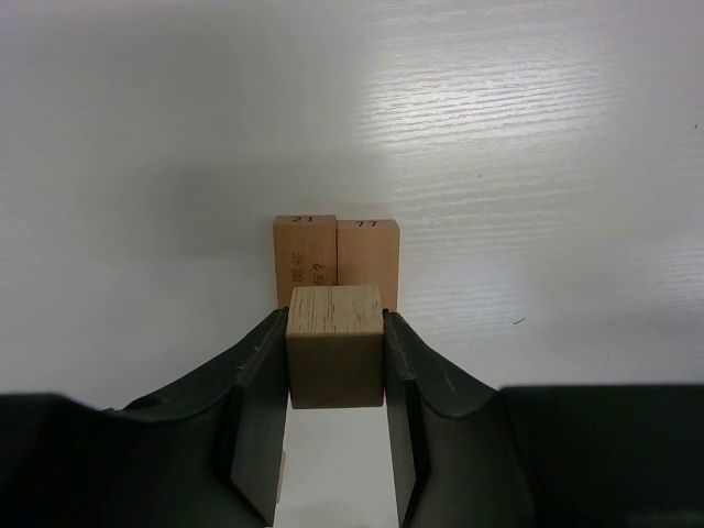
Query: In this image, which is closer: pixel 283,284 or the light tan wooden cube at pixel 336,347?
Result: the light tan wooden cube at pixel 336,347
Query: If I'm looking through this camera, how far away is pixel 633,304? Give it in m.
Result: 0.201 metres
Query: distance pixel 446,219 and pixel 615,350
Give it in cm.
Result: 11.2 centimetres
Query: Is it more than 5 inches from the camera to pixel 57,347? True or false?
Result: true
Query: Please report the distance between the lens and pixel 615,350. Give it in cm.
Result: 20.9 centimetres
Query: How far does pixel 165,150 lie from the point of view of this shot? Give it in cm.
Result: 16.7 centimetres
